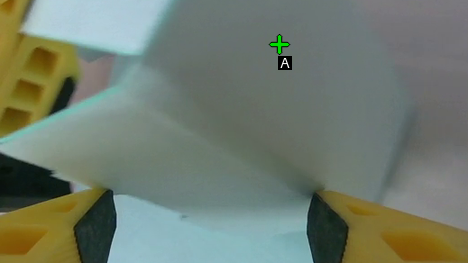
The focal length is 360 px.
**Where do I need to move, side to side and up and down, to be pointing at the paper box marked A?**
1.2 cm to the right; 4.9 cm up

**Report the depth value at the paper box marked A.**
6.5 cm

